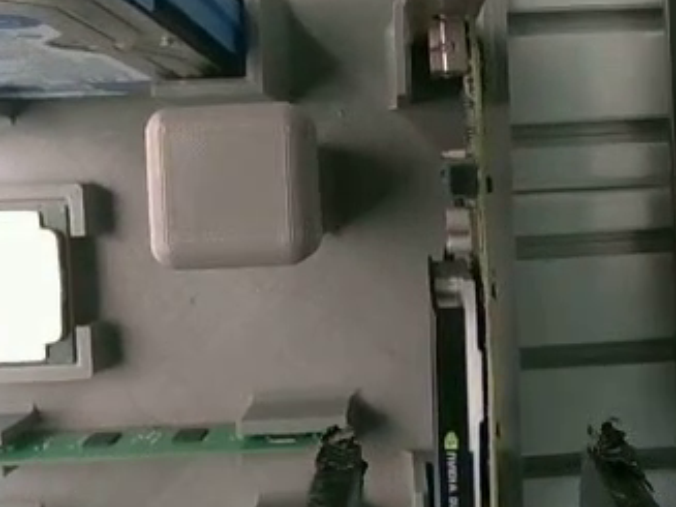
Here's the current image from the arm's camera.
How far off is the surface at <218, 58> from whoever took this picture (inches)? Answer: 9.3 inches
How far off is the surface at <420, 462> from whoever took this picture (inches)? Answer: 11.2 inches
How far off is the surface at <69, 476> from whoever took this picture (inches)? Answer: 11.8 inches
How far off is the surface at <300, 230> from whoever took this picture (inches)? Answer: 5.8 inches
How far off is the surface at <168, 491> from whoever took this picture (inches)? Answer: 11.7 inches
How far off is the surface at <17, 251> from whoever took this picture (inches)? Answer: 11.0 inches
How far does the surface at <278, 58> lie from the point of view of this shot (inches)? Answer: 10.4 inches
